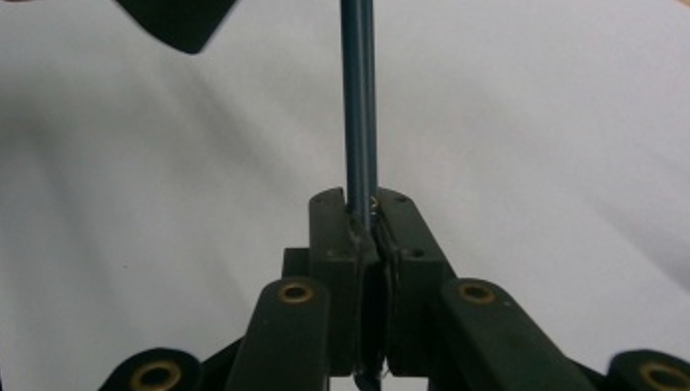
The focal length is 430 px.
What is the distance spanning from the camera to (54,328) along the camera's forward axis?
176 millimetres

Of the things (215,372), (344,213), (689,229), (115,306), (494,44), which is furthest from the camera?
(494,44)

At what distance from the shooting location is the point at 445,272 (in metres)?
0.081

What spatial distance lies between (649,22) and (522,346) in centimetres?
37.4

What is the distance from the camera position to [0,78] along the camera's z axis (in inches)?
10.14

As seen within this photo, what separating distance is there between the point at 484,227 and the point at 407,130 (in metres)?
0.073

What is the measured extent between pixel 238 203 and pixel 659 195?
0.226 metres

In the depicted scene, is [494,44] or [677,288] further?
[494,44]

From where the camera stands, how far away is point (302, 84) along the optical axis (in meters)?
0.274

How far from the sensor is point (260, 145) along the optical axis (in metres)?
0.243

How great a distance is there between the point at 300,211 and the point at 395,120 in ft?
0.281

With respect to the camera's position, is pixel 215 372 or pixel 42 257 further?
pixel 42 257

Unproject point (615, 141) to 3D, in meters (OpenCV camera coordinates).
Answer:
(0.159, -0.032, 0.265)

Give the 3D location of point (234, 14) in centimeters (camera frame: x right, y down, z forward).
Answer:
(-8.0, -13.0, 30.9)

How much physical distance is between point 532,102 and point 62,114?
28.7cm

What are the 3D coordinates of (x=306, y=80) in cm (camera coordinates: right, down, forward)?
(-2.5, -7.4, 27.7)

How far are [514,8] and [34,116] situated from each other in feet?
1.111

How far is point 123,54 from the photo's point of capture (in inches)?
10.90

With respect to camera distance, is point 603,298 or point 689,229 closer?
point 603,298

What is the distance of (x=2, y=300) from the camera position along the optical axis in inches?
7.11

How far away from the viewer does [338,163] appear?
239 mm

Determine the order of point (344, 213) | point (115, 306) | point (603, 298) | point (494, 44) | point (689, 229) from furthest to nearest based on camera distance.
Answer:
point (494, 44) > point (689, 229) > point (603, 298) > point (115, 306) > point (344, 213)

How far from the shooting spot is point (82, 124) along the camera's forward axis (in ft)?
0.794
